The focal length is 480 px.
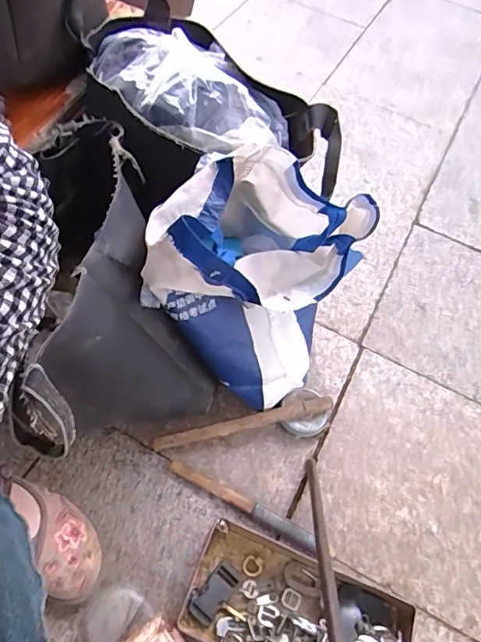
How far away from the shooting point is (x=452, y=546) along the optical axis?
56.9 centimetres

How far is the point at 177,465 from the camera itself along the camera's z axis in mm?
574

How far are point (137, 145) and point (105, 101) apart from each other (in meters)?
0.07

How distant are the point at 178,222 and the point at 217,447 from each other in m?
0.30

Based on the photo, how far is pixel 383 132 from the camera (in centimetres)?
97.5

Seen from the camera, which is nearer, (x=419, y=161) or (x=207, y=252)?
(x=207, y=252)

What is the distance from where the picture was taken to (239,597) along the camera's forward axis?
0.50 metres

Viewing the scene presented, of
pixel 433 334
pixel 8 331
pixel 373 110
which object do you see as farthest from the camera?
pixel 373 110

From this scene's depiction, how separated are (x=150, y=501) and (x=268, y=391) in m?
0.19

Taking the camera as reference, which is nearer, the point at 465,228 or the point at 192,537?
the point at 192,537

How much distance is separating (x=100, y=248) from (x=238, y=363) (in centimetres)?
20.0

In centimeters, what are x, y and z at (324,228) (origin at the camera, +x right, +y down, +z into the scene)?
(8.6, -9.6, 52.2)

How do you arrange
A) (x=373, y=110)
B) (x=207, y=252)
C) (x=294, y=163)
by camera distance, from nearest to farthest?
(x=207, y=252)
(x=294, y=163)
(x=373, y=110)

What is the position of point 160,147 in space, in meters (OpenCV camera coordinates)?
(-0.092, -0.194, 0.545)

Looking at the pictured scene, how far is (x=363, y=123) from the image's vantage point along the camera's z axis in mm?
1010

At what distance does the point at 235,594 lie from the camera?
505 millimetres

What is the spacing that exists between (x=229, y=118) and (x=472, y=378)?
1.549 ft

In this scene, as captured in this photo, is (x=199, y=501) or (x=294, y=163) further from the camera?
(x=199, y=501)

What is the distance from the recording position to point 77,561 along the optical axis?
470mm

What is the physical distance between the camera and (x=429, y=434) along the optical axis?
64.5cm

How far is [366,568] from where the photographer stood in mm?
542

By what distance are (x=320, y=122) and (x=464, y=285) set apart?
1.128 feet

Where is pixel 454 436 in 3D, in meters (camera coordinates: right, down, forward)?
(0.272, 0.150, 0.647)
